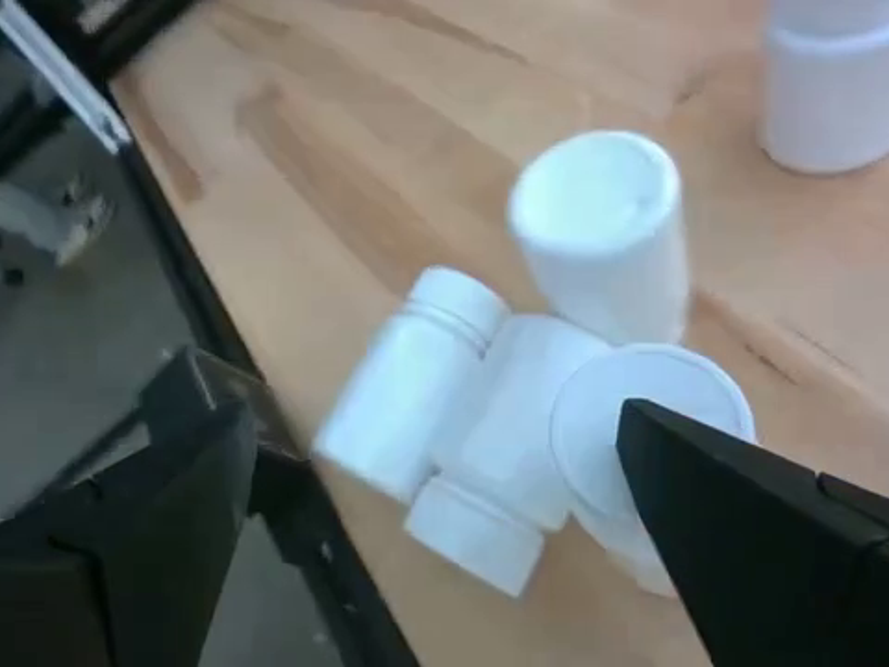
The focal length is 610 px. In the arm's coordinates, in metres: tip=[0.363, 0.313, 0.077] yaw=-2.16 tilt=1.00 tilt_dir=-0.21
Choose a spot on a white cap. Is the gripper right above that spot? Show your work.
White cap: at (460, 525)
Going straight down, the gripper lands at: (556, 513)
Gap right in the picture ~ -0.023 m
Gap up in the picture ~ -0.001 m
Picture right, in the arm's axes = (cos(yaw), sin(yaw)) = (cos(-2.16), sin(-2.16)) = (-0.556, -0.831)
Picture up, in the arm's axes = (-sin(yaw), cos(yaw)) = (0.831, -0.556)
Move = gap right * picture right + gap up * picture up = -0.023 * (-0.556, -0.831) + (-0.001) * (0.831, -0.556) = (0.012, 0.020) m
Target = tip + move = (0.363, 0.313) + (0.012, 0.020) = (0.375, 0.333) m
Length of the move = sqrt(0.012**2 + 0.020**2) = 0.023 m
Lined up (within 0.02 m)? 0.023 >= 0.02, so no
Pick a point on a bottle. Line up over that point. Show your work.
Bottle: at (851, 49)
Going straight down, the gripper lands at: (556, 513)
Gap right in the picture ~ 0.100 m
Gap up in the picture ~ 0.106 m
Picture right, in the arm's axes = (cos(yaw), sin(yaw)) = (cos(-2.16), sin(-2.16)) = (-0.556, -0.831)
Picture up, in the arm's axes = (-sin(yaw), cos(yaw)) = (0.831, -0.556)
Move = gap right * picture right + gap up * picture up = 0.100 * (-0.556, -0.831) + 0.106 * (0.831, -0.556) = (0.032, -0.142) m
Target = tip + move = (0.363, 0.313) + (0.032, -0.142) = (0.395, 0.171) m
Length of the move = sqrt(0.032**2 + (-0.142)**2) = 0.146 m
Already lined up (within 0.02 m)? 0.146 >= 0.02, so no
